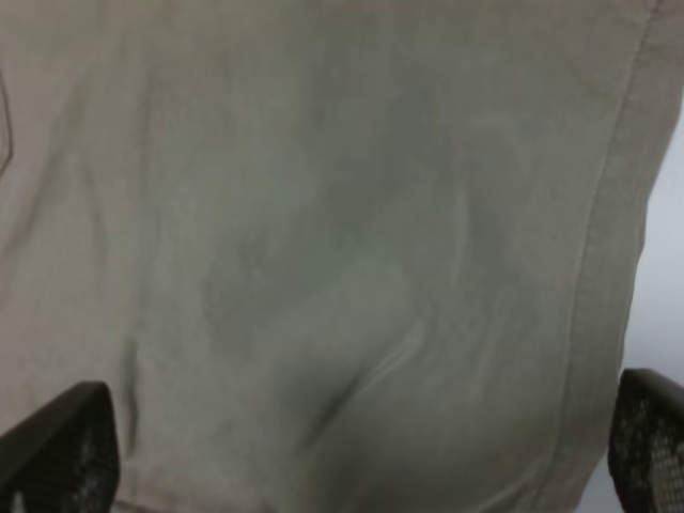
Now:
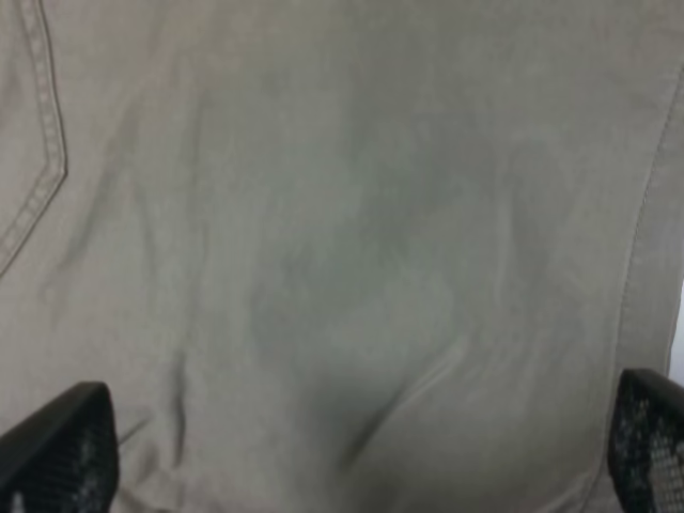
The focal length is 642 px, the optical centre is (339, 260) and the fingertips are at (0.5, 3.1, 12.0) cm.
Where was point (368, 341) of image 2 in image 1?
[323, 329]
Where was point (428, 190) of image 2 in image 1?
[383, 178]
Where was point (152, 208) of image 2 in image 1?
[100, 192]
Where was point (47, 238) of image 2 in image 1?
out of view
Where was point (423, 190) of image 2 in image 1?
[379, 178]
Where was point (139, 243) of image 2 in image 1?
[87, 227]
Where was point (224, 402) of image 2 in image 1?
[178, 391]
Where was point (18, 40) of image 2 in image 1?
out of view
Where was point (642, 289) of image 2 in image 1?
[596, 278]
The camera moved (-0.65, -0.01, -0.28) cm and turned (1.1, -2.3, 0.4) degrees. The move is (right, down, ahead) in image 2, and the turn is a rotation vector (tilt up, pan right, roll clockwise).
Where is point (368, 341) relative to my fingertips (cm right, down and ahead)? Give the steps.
In image 1: (323, 329)
Lens distortion: small
Corrected for the turn = (323, 329) rotated by (-1.1, 2.3, -0.4) degrees = (349, 342)
Parallax in x = 349 - 368 = -19 px
Pixels from centre = 349 - 339 = 10 px
Depth = (focal length × move right - pixels from centre × move ahead) / parallax = (642 × (-0.65) - 10 × (-0.28)) / (-19) = (-417.3 - (-2.8)) / (-19) = -414.5 / (-19) = 21.8 cm
Right of the camera = (x - centre x) × depth / focal length = (368 - 339) × 21.8 / 642 = 1.0 cm
Down from the camera = (y - centre y) × depth / focal length = (341 - 260) × 21.8 / 642 = 2.8 cm
Offset = (right, down, depth) - fingertips = (1.0, 2.8, 21.8) - (0.5, 3.1, 12.0) = (0.5, -0.3, 9.8) cm
Would the fingertips close on that exact spot? no
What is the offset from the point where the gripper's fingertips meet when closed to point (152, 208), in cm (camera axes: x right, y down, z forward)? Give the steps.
In image 1: (100, 192)
Lens distortion: small
Corrected for the turn = (100, 192) rotated by (-1.1, 2.3, -0.4) degrees = (129, 207)
Parallax in x = 129 - 152 = -23 px
Pixels from centre = 129 - 339 = -210 px
Depth = (focal length × move right - pixels from centre × move ahead) / parallax = (642 × (-0.65) - (-210) × (-0.28)) / (-23) = (-417.3 - 58.8) / (-23) = -476.1 / (-23) = 20.7 cm
Right of the camera = (x - centre x) × depth / focal length = (152 - 339) × 20.7 / 642 = -6.0 cm
Down from the camera = (y - centre y) × depth / focal length = (208 - 260) × 20.7 / 642 = -1.7 cm
Offset = (right, down, depth) - fingertips = (-6.0, -1.7, 20.7) - (0.5, 3.1, 12.0) = (-6.5, -4.8, 8.7) cm
Would the fingertips close on that exact spot? no
